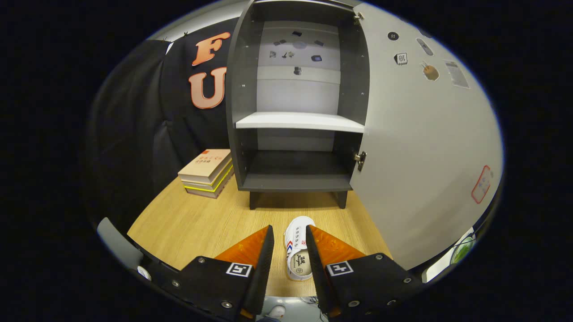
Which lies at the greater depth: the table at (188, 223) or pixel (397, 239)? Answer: The table at (188, 223).
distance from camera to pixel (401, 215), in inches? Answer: 7.6 inches.
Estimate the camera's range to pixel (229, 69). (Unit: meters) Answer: 0.229 meters.
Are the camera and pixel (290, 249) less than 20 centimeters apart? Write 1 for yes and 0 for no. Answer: 0
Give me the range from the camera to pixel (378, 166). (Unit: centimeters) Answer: 28.1 centimeters.
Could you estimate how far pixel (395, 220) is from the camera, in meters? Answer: 0.205 meters.
